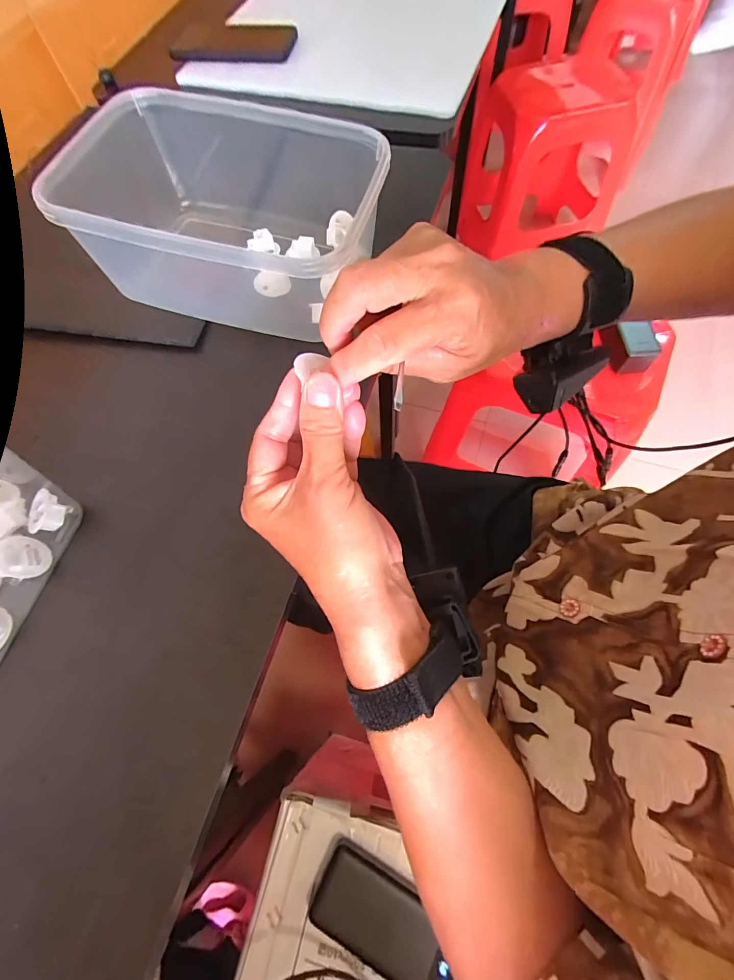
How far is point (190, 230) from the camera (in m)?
0.298
